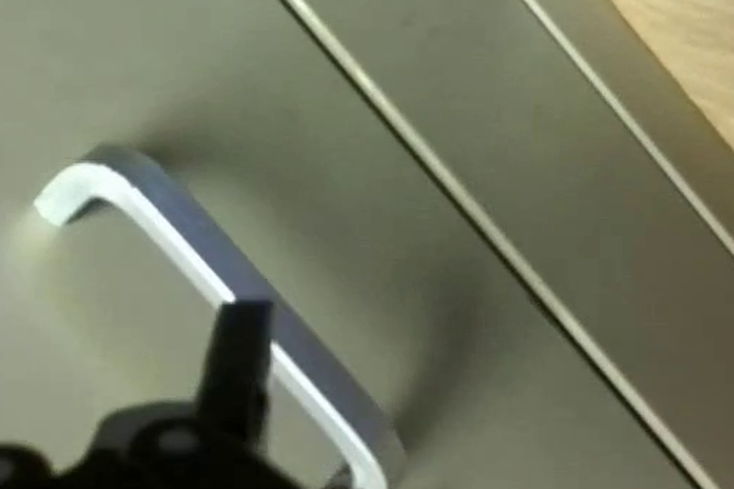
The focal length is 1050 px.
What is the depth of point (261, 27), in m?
0.287
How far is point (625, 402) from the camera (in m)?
0.312
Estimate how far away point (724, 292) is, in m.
0.352
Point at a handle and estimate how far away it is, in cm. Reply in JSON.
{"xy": [118, 178], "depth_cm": 20.8}
